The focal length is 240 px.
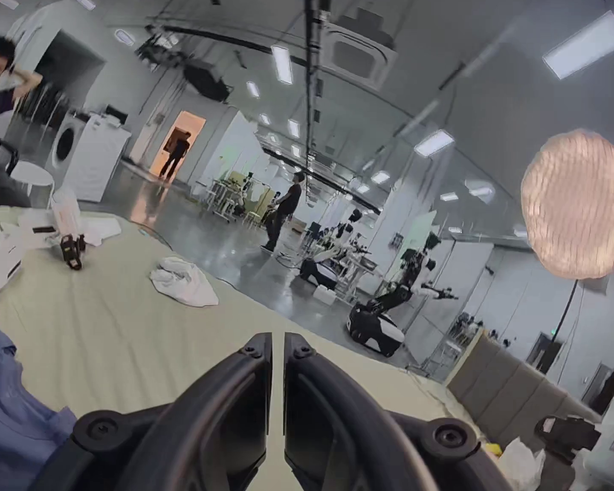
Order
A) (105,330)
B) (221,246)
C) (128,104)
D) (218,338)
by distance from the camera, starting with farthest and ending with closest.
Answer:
(128,104) → (221,246) → (218,338) → (105,330)

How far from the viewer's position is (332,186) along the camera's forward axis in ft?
23.612

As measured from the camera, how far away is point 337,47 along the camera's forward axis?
8.395 ft

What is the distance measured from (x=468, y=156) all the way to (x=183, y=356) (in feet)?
25.151

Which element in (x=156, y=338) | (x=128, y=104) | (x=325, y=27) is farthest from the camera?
(x=128, y=104)

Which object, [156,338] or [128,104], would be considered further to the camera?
[128,104]

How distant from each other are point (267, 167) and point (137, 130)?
164.10 inches

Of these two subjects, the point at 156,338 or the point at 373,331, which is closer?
the point at 156,338

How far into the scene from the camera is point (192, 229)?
11.132 ft

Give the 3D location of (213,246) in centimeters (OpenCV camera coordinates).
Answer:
(-131.0, 2.2, 323.6)

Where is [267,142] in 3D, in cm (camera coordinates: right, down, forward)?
(-119.2, -324.8, 711.4)

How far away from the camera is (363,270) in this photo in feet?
14.313

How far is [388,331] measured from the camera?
256.4cm

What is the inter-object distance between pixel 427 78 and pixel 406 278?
13.650 ft

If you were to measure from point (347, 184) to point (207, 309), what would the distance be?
23.616 feet

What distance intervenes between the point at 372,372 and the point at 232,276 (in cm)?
199.2

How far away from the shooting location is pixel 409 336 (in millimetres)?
3270

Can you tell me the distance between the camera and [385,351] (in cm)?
256.3

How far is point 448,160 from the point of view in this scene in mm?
5722

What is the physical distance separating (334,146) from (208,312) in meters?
7.722

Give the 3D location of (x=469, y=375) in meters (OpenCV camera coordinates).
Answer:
(0.860, 0.679, 0.969)

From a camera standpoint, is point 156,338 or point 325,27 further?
point 325,27

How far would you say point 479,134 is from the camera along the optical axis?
4.534 metres
